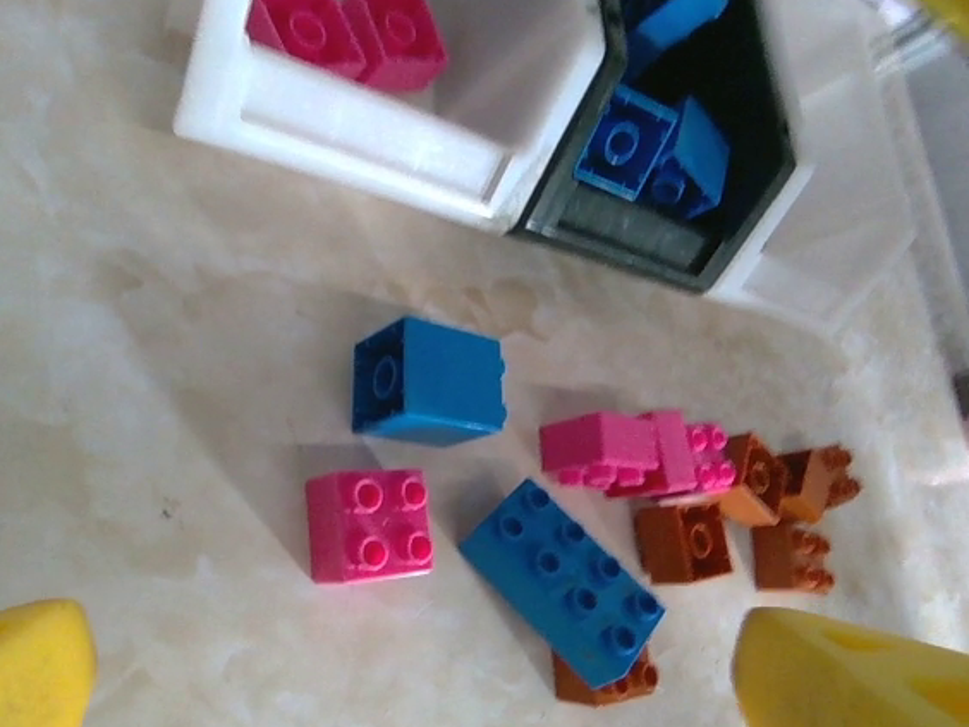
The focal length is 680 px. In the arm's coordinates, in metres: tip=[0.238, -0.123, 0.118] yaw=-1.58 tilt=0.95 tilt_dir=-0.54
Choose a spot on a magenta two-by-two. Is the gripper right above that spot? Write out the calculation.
Magenta two-by-two: at (370, 525)
Where the gripper would land: (175, 627)
Offset right in the image ≈ 0.047 m
Offset up in the image ≈ 0.028 m
Image right, in the arm's axes = (cos(yaw), sin(yaw)) = (cos(-1.58), sin(-1.58)) = (-0.009, -1.000)
Image up, in the arm's axes = (-sin(yaw), cos(yaw)) = (1.000, -0.009)
Move = offset right · image right + offset up · image up = 0.047 · (-0.009, -1.000) + 0.028 · (1.000, -0.009) = (0.028, -0.047) m
Goal = tip + move = (0.238, -0.123) + (0.028, -0.047) = (0.266, -0.170) m
Length of the move = √(0.028² + (-0.047)²) = 0.055 m
Lined up (within 0.02 m)? 0.055 ≥ 0.02, so no
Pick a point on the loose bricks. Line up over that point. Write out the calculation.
Loose bricks: at (560, 580)
Where the gripper would land: (175, 627)
Offset right in the image ≈ 0.113 m
Offset up in the image ≈ 0.014 m
Image right, in the arm's axes = (cos(yaw), sin(yaw)) = (cos(-1.58), sin(-1.58)) = (-0.009, -1.000)
Image up, in the arm's axes = (-sin(yaw), cos(yaw)) = (1.000, -0.009)
Move = offset right · image right + offset up · image up = 0.113 · (-0.009, -1.000) + 0.014 · (1.000, -0.009) = (0.013, -0.113) m
Goal = tip + move = (0.238, -0.123) + (0.013, -0.113) = (0.251, -0.236) m
Length of the move = √(0.013² + (-0.113)²) = 0.114 m
Already lined up (within 0.02 m)? 0.114 ≥ 0.02, so no
